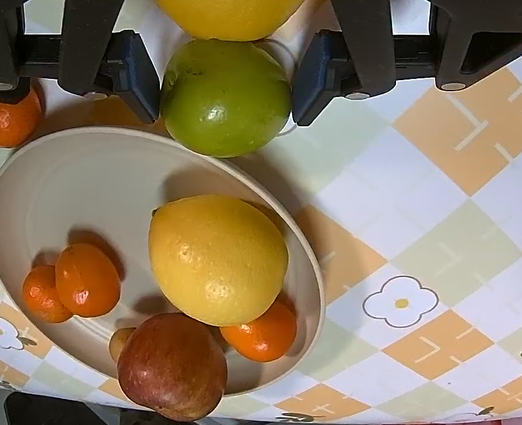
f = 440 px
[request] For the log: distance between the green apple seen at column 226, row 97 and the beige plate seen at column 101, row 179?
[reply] Around 103 mm
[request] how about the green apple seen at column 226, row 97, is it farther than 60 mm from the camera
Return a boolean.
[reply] True
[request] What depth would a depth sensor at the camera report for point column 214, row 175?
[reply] Around 197 mm
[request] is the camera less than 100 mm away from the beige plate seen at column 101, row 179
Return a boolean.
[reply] False
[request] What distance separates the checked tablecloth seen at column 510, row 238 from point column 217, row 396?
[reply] Around 182 mm
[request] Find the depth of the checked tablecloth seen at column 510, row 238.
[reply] Around 202 mm
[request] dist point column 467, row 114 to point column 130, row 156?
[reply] Around 155 mm
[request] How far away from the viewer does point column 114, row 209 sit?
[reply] Around 220 mm
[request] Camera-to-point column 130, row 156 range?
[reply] Around 200 mm
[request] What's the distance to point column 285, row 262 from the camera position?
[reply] Around 181 mm
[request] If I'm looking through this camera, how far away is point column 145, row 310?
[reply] Around 261 mm
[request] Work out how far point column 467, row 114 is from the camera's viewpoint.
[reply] Around 171 mm
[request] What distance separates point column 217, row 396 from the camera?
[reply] Around 232 mm
